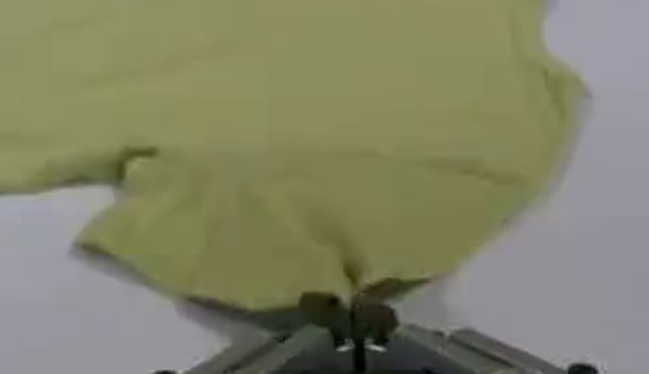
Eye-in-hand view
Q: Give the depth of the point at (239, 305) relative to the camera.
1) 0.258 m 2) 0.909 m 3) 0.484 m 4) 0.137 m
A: 1) 0.258 m
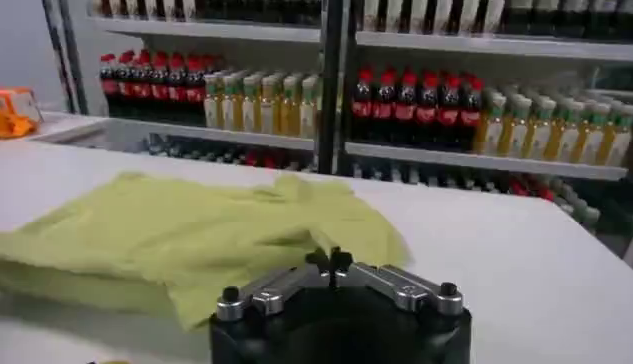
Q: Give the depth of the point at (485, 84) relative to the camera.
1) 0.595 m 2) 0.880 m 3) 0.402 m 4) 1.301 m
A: 4) 1.301 m
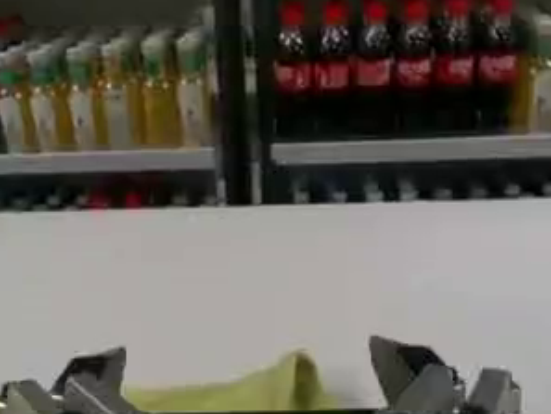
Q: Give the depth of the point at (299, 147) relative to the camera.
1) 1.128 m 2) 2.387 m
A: 1) 1.128 m
